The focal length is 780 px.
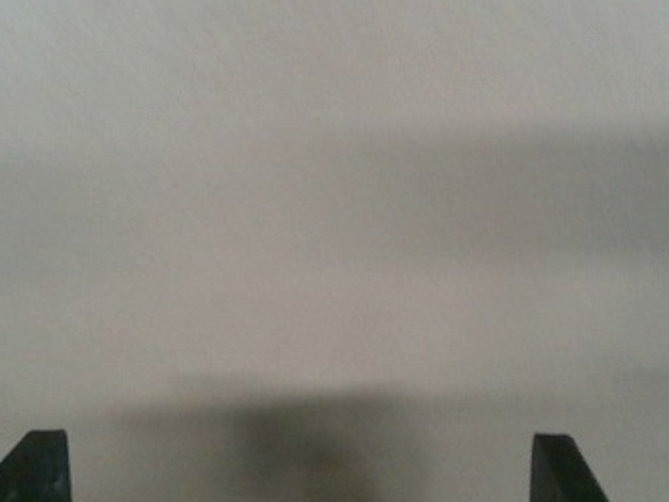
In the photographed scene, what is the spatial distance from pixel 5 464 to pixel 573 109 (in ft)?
0.47

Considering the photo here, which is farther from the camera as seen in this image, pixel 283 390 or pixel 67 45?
pixel 283 390

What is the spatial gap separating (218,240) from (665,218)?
11.0cm

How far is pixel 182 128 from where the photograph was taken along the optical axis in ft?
0.61

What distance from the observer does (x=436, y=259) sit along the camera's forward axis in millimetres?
193

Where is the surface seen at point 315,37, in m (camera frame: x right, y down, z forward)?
(-0.004, -0.050, 0.180)

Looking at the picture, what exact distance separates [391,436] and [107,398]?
0.07 m

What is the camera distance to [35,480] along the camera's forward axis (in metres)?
0.14

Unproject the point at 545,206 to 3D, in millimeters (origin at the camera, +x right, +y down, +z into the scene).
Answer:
(52, -11, 190)

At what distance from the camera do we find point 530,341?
0.650 ft

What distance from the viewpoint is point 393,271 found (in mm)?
194

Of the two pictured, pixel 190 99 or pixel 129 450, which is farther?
pixel 129 450

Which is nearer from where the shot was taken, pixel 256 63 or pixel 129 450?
pixel 256 63

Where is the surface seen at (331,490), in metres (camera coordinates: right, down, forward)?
(-0.001, 0.061, 0.207)

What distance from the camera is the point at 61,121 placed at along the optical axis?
185 mm

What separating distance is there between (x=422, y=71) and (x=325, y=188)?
0.04 m

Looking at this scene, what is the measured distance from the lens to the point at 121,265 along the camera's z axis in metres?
0.19

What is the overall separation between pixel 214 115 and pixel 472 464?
110mm

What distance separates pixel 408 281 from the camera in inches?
7.65

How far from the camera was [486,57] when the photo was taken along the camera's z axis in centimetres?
18.2

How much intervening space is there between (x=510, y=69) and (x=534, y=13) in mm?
14
